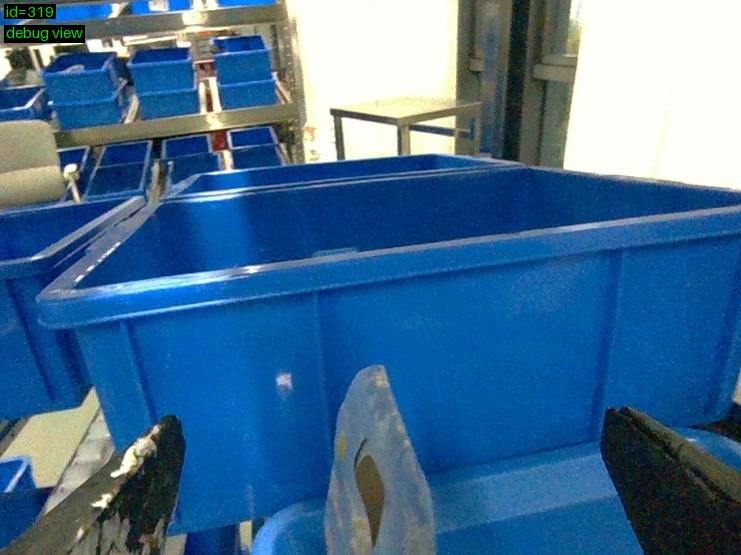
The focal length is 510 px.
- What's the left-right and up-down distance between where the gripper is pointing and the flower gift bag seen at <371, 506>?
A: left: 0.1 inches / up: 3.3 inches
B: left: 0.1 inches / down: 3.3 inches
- B
